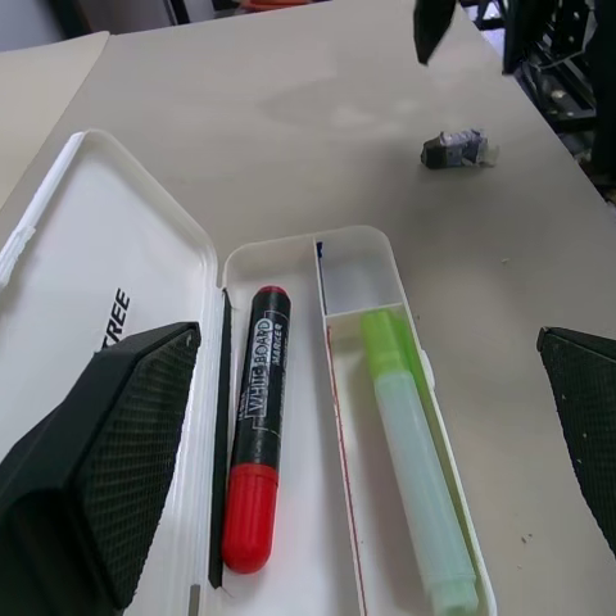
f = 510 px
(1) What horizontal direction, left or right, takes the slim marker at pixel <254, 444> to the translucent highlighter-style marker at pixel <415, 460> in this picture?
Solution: right
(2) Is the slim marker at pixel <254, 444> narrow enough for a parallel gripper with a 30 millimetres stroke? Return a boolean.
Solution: true
